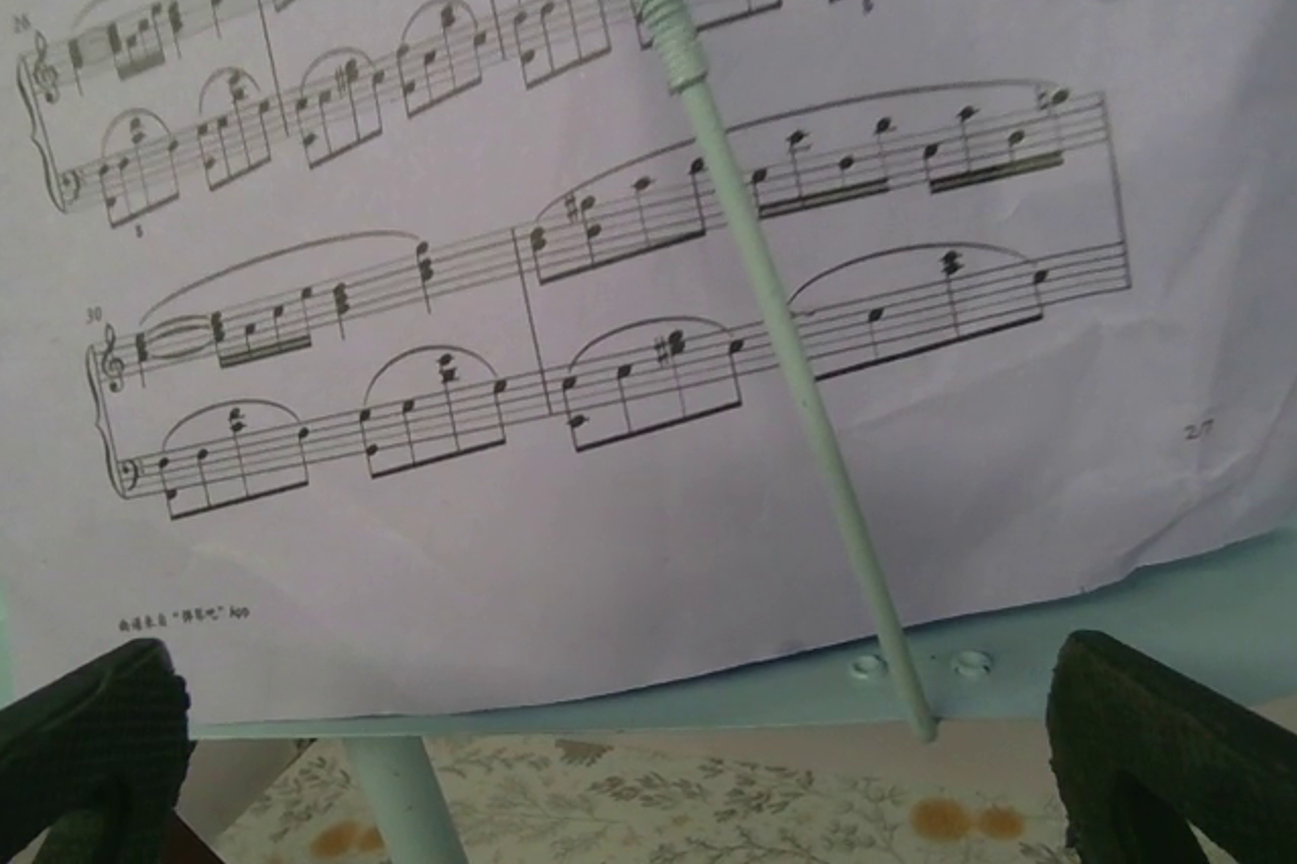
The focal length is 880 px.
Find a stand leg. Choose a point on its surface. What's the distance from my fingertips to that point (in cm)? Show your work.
Where the fingertips would meet: at (623, 694), depth ≈ 9.5 cm
Stand leg: at (389, 761), depth ≈ 22.1 cm
Ahead = object depth - fingertip depth = 22.1 - 9.5 = 12.6 cm
Right of the fingertips ≈ -5.7 cm
Down from the fingertips ≈ 6.2 cm
Distance = √(ahead² + right² + down²) = √(12.6² + (-5.7)² + 6.2²) = 15.2 cm
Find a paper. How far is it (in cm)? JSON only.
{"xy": [383, 438], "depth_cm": 12.3}
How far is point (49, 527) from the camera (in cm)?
14.2
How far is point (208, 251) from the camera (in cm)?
12.9
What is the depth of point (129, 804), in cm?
8.6
